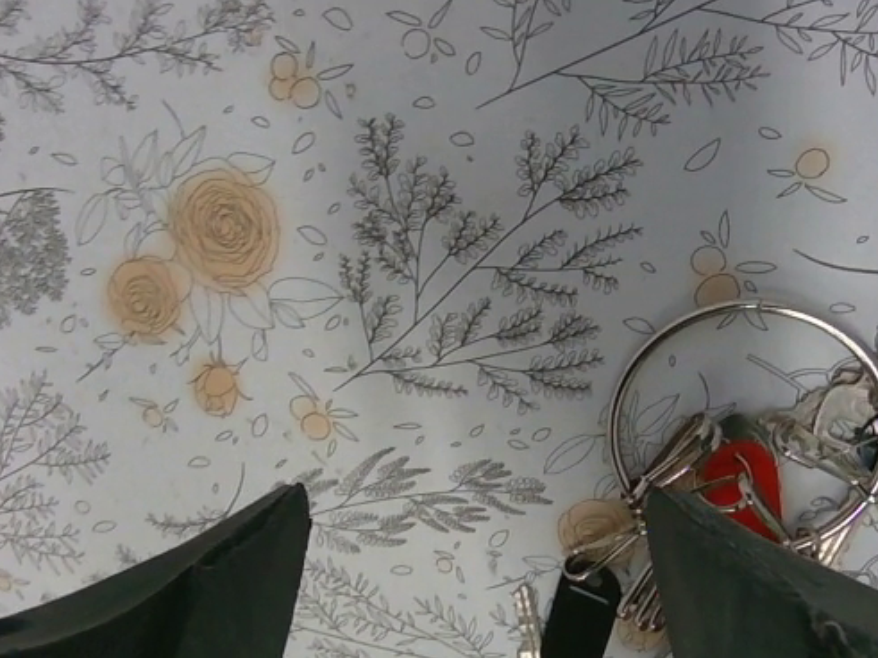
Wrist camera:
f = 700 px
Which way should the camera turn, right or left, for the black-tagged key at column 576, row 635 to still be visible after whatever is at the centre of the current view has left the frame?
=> right
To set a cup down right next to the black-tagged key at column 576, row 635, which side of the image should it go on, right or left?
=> right
